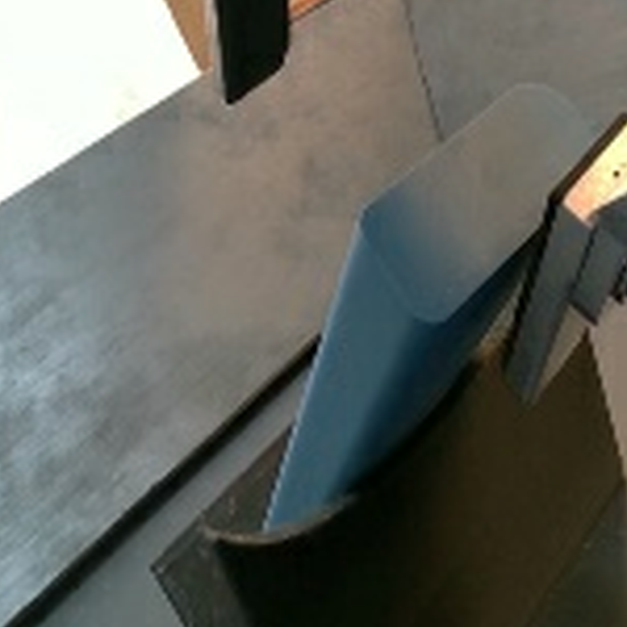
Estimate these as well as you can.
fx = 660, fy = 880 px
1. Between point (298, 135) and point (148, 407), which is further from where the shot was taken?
Point (298, 135).
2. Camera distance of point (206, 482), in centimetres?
Approximately 35.4 cm.
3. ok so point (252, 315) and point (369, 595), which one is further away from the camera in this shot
Point (252, 315).
